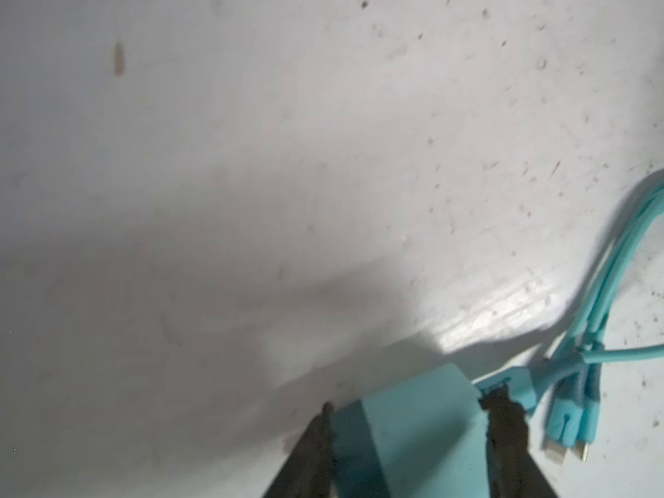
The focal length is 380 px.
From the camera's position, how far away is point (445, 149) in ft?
0.38

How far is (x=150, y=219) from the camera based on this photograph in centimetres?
11.6

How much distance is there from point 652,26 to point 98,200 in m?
0.18

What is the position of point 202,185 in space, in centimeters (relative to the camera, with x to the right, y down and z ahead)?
(-3.4, -1.7, 11.5)

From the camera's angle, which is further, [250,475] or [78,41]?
[250,475]

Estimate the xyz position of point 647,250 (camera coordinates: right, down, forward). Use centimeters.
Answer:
(11.8, 0.1, 12.6)

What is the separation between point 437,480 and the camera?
10.1cm

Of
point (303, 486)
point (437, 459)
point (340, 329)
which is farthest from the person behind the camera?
point (340, 329)

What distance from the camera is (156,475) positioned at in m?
0.13

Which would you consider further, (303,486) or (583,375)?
(583,375)

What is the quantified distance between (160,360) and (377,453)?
65 mm

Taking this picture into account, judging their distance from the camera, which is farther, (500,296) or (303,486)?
(500,296)

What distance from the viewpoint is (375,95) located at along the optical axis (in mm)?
113

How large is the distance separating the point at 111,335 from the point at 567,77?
15.7cm

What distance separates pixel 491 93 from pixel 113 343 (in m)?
0.13

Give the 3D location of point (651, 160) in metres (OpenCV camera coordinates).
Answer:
(0.118, -0.030, 0.121)

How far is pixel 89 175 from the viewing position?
11.3 centimetres

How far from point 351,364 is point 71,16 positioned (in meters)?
0.12

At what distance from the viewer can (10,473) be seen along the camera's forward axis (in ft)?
0.41

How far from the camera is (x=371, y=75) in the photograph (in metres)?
0.11

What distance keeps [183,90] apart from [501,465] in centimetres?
11.5

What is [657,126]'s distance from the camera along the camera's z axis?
0.12 m

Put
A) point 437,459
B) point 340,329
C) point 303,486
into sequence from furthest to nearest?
point 340,329, point 437,459, point 303,486
